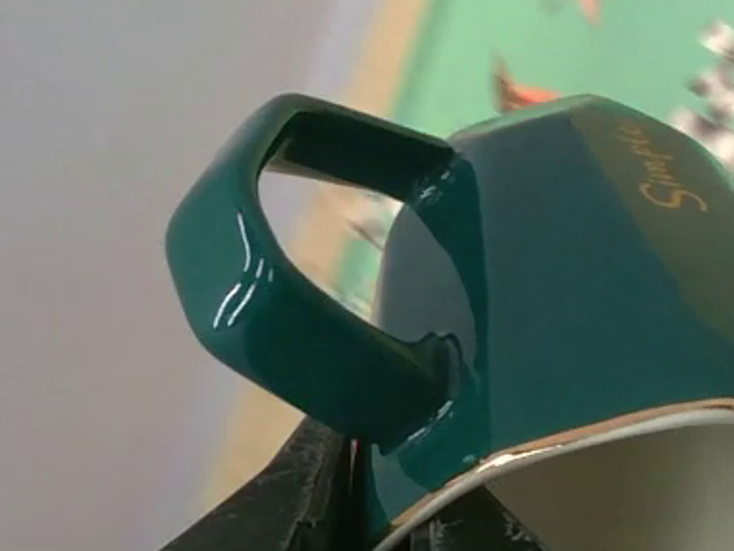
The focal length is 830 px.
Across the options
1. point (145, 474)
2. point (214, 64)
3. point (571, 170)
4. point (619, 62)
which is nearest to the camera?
point (571, 170)

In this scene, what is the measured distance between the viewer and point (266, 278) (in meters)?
0.09

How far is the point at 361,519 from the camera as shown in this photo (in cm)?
10.3

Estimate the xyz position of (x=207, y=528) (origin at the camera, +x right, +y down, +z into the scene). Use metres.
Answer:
(-0.017, 0.027, 0.089)

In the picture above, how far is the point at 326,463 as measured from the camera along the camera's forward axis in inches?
4.23

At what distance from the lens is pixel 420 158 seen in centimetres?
14.8

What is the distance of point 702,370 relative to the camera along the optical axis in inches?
3.50

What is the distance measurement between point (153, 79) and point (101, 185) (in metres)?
0.08

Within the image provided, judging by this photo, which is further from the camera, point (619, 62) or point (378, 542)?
point (619, 62)

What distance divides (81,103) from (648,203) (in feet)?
1.56

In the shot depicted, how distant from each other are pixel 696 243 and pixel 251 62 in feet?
1.75

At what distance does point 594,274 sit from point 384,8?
560 millimetres

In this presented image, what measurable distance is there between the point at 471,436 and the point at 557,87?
1.529 ft

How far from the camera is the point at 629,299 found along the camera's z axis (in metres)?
0.10

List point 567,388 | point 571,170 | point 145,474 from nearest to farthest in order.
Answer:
1. point 567,388
2. point 571,170
3. point 145,474

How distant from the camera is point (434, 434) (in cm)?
10.0

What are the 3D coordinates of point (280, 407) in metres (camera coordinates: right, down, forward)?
(-0.066, 0.103, 0.653)

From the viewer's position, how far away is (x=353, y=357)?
0.323 ft

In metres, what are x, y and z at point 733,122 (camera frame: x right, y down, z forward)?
(0.207, -0.086, 0.452)

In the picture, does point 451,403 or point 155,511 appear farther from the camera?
point 155,511

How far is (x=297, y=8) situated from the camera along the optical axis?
2.032ft

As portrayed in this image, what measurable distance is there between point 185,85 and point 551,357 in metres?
0.52
